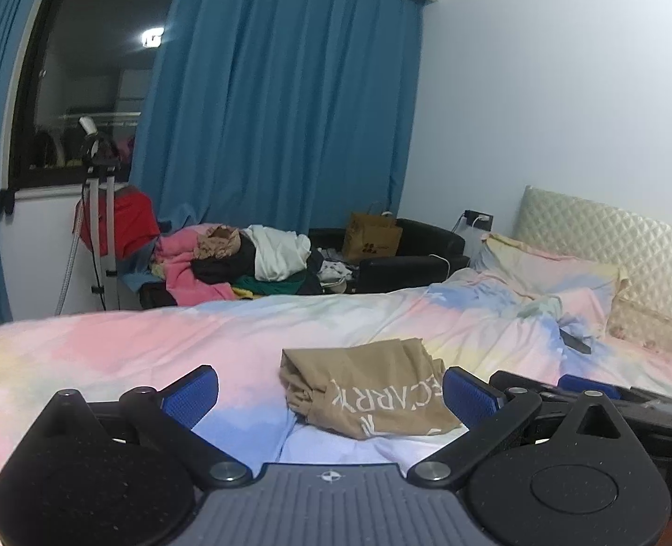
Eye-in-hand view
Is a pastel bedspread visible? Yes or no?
yes
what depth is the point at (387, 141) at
approximately 2.07 meters
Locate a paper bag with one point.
(372, 238)
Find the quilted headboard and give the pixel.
(609, 250)
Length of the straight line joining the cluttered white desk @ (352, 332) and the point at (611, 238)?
no cluttered white desk visible
